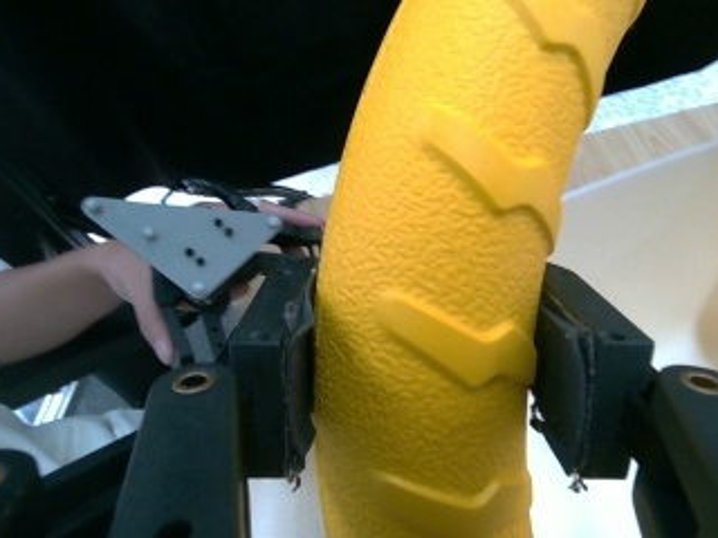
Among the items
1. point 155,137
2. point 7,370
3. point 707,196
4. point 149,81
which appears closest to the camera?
point 707,196

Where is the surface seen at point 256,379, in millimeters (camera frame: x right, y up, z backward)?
(-15, -17, -74)

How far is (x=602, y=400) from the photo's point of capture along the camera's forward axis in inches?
2.81

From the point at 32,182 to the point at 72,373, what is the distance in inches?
41.99

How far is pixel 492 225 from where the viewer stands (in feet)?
0.242

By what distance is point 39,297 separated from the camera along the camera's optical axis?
415 mm

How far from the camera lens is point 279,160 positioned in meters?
1.311

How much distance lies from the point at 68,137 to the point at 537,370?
1.462 m

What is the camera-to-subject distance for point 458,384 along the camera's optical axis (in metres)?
0.077

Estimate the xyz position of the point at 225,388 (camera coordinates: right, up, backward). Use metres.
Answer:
(-0.019, -0.017, -0.069)

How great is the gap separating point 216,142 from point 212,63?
0.658ft

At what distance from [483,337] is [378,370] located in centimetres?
1.8

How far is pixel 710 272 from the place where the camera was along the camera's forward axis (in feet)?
0.894

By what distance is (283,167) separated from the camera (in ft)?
4.349

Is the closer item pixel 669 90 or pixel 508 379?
pixel 508 379

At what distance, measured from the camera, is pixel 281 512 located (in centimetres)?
30.8

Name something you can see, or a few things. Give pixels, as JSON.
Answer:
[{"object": "ring", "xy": [440, 225]}]

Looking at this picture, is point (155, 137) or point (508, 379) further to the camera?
point (155, 137)
